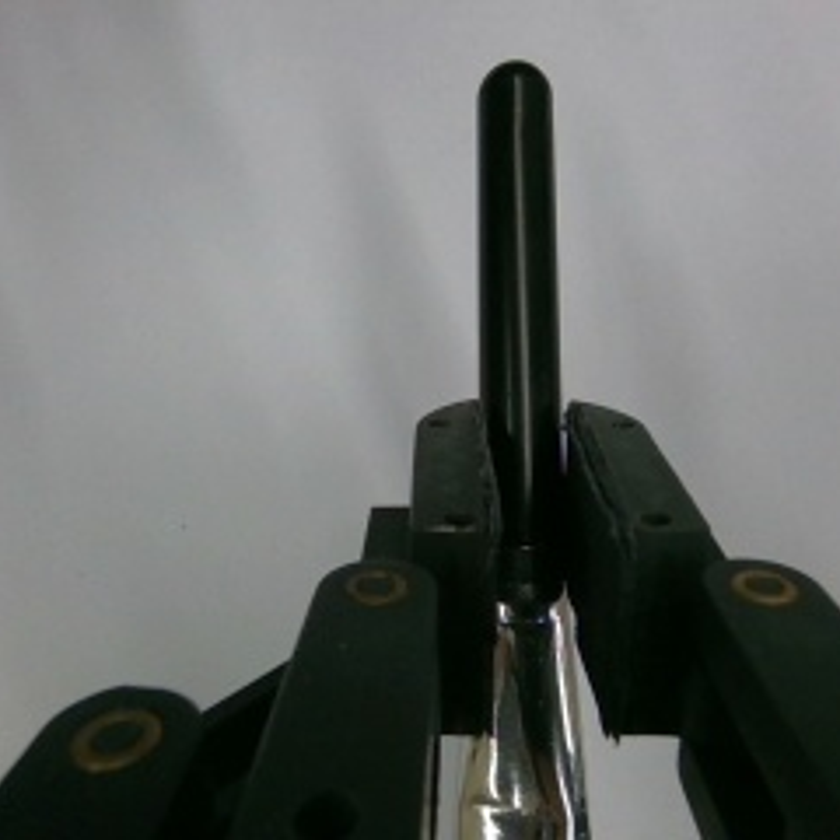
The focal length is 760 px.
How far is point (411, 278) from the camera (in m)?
0.180
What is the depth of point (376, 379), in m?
0.175
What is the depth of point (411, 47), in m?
0.189
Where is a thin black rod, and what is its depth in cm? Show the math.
Pixel: (516, 183)
Opposite edges: (515, 64), (523, 600)
Size in pixels = √((523 - 515)² + (600 - 64)²) = 536 px
True size ≈ 6.5 cm
Depth = focal length × true size / size in pixels = 760 × 6.5 / 536 = 9.2 cm
